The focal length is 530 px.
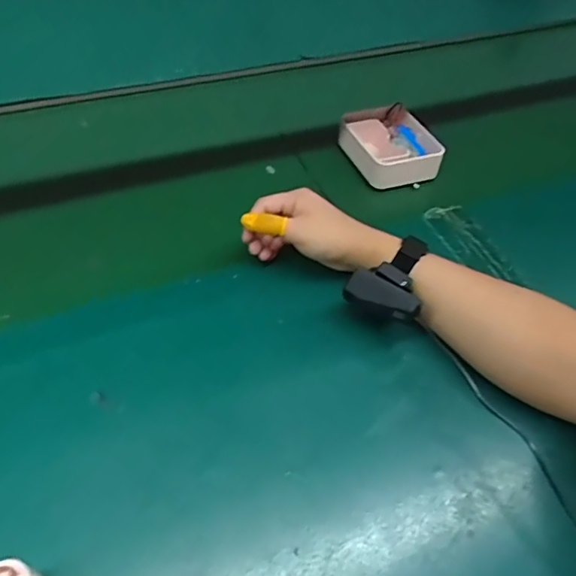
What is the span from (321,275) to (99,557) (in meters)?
0.323

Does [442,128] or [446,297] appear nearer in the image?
[446,297]

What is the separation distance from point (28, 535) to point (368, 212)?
492mm

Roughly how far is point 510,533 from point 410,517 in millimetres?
77

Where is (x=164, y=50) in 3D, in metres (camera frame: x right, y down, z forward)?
(-0.213, -0.409, 0.916)

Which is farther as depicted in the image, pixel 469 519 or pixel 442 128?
pixel 442 128

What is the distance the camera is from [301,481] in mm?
439

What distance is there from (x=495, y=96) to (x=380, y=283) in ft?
1.521

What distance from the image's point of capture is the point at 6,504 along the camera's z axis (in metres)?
0.426

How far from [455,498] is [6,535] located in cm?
35.5

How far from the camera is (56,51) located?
2.803 feet

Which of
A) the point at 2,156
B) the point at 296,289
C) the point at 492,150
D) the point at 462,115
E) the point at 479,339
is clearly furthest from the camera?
the point at 492,150

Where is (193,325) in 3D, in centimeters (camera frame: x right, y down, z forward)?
(-9.5, 3.8, 53.4)

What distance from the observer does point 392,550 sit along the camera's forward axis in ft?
1.342

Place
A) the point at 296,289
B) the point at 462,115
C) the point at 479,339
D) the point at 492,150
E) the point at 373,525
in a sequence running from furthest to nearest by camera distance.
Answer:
the point at 492,150 > the point at 462,115 > the point at 296,289 > the point at 479,339 > the point at 373,525

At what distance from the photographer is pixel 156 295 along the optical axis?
54.6 cm

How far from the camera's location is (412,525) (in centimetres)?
42.0

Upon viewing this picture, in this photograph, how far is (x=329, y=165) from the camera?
0.704 meters

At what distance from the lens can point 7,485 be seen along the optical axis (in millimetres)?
433

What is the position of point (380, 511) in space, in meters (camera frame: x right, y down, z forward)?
(0.075, 0.179, 0.427)

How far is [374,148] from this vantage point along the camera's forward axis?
0.688 meters

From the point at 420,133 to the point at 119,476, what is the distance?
54.9 centimetres

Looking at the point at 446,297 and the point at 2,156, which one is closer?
the point at 446,297
